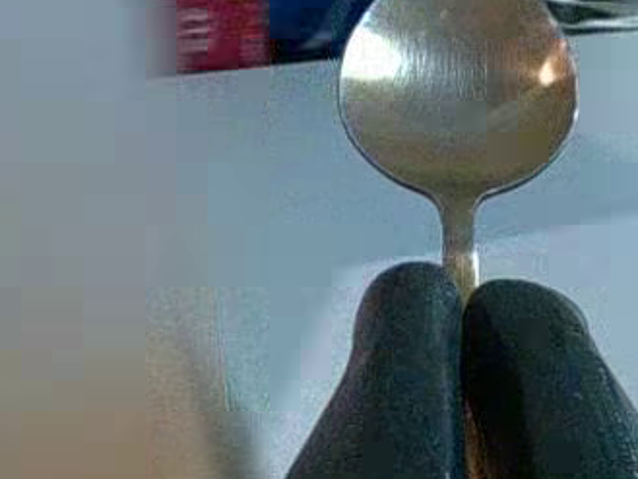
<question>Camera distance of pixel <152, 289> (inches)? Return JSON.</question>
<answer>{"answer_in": 7.7}</answer>
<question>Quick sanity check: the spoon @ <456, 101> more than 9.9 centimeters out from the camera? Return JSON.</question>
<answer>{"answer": true}</answer>
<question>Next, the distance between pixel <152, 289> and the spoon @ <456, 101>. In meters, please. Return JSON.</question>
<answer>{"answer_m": 0.097}</answer>
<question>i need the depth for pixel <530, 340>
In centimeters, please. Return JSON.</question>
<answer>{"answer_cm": 7.7}</answer>
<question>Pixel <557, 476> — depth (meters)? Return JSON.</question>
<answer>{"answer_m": 0.062}</answer>
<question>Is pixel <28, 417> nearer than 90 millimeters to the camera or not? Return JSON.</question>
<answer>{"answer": false}</answer>
